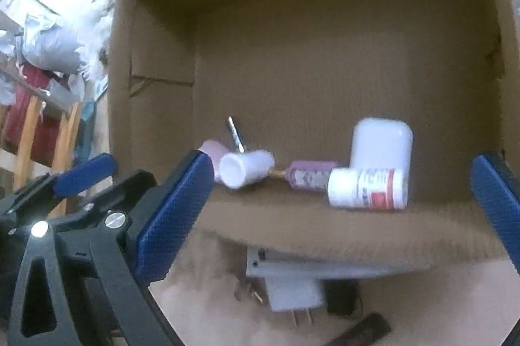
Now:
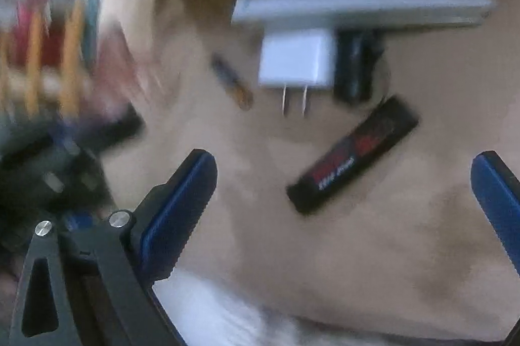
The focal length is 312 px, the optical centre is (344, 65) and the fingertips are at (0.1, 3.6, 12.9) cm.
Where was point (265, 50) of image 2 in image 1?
[273, 293]
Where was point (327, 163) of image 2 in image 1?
out of view
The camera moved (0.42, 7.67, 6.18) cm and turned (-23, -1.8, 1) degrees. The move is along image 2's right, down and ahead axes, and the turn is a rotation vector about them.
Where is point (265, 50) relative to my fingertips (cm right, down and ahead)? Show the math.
Same point in image 1: (273, 293)
Lens distortion: too large to triangulate
Depth ≈ 15.8 cm
Right of the camera = (x − centre x) × depth / focal length = (265 − 344) × 15.8 / 312 = -4.0 cm
Down from the camera = (y − centre y) × depth / focal length = (50 − 65) × 15.8 / 312 = -0.8 cm
From the fingertips = (right, down, depth) − fingertips = (-4.0, -0.8, 15.8) − (0.1, 3.6, 12.9) = (-4.1, -4.4, 2.9) cm
Would closing now pinch that exact spot? no
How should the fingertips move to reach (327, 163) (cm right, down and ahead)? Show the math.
Same point in image 1: out of view, so can't triangulate
Depth ≈ 15.2 cm
Right of the camera = (x − centre x) × depth / focal length = (327 − 344) × 15.2 / 312 = -0.8 cm
Down from the camera = (y − centre y) × depth / focal length = (163 − 65) × 15.2 / 312 = 4.8 cm
From the fingertips = (right, down, depth) − fingertips = (-0.8, 4.8, 15.2) − (0.1, 3.6, 12.9) = (-0.9, 1.2, 2.3) cm
Would closing now pinch that exact spot? no
